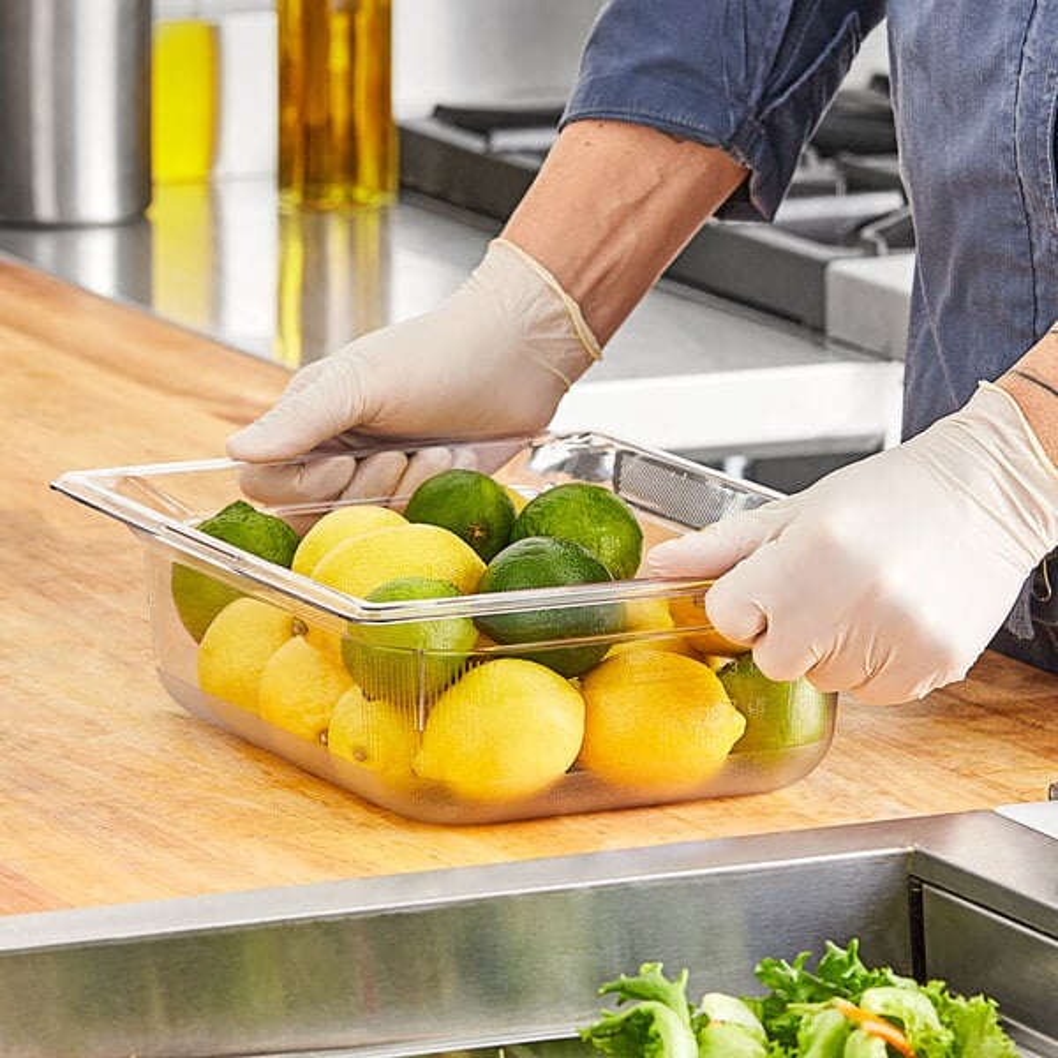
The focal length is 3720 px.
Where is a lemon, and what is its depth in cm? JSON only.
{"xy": [399, 559], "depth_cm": 149.1}
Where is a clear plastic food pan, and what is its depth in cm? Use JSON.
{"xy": [461, 644], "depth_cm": 143.0}
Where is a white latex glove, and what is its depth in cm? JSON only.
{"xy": [425, 385], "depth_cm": 177.2}
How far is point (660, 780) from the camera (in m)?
1.485
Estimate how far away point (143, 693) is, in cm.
162.3
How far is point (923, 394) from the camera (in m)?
1.810
